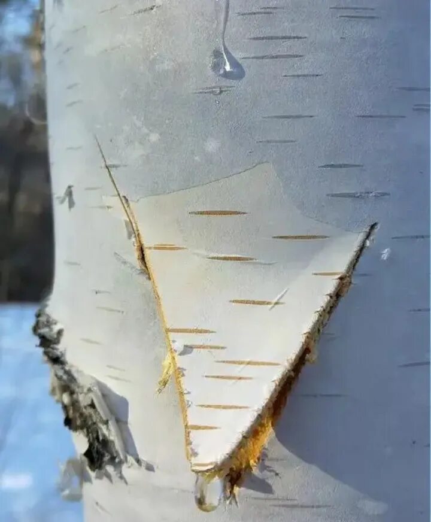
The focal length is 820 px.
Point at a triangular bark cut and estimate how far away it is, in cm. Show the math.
Pixel: (240, 304)
Opposite edges: (231, 484), (252, 168)
Size in the image = √((252 - 231)² + (484 - 168)²) = 317 px
Real size ≈ 6.6 cm
Distance from the camera = focal length × real size / size in the image = 820 × 6.6 / 317 = 17.1 cm
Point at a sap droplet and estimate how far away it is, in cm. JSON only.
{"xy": [208, 492], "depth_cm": 17.1}
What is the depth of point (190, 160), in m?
0.175
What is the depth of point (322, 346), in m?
0.174
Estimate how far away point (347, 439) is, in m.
0.178
